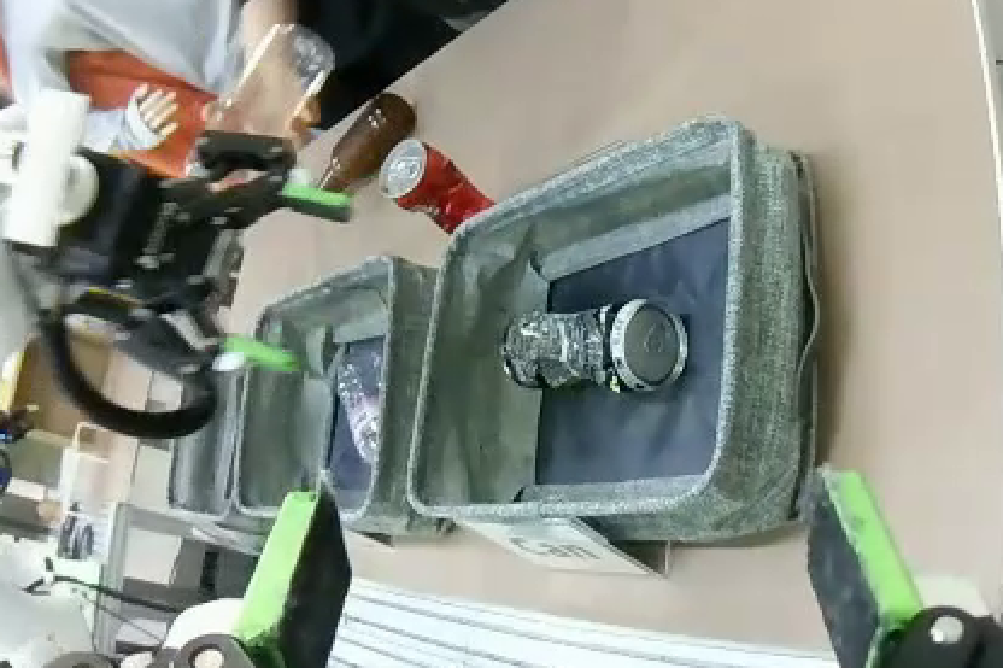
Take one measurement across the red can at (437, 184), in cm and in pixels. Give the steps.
Real size ≈ 4.8 cm
Edge pixels: (419, 212), (452, 162)
Size in the image = √((452 - 419)² + (212 - 162)²) = 60 px
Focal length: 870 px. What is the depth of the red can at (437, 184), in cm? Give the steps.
Distance from the camera = focal length · real size / size in the image = 870 · 4.8 / 60 = 69.6 cm
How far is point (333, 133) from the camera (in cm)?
118.7
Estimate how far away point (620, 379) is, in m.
0.518
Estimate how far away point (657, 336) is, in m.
0.521
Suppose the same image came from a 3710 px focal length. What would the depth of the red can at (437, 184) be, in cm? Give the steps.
Distance from the camera = focal length · real size / size in the image = 3710 · 4.8 / 60 = 296.8 cm
